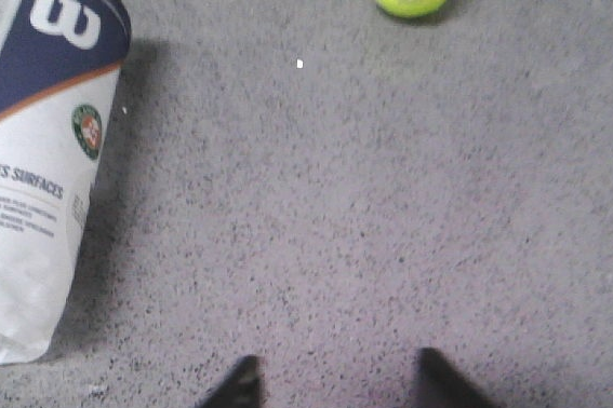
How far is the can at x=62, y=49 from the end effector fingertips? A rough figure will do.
26 centimetres.
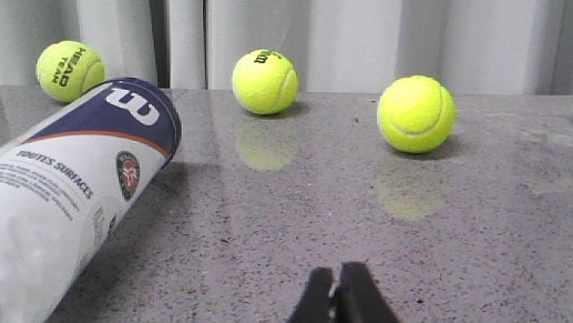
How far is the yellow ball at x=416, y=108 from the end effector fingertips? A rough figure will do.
34 centimetres.
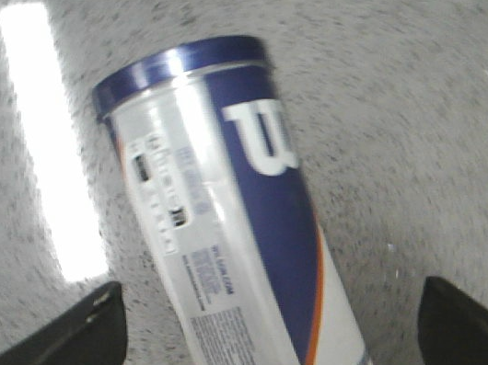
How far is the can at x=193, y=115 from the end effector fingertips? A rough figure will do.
8 centimetres.
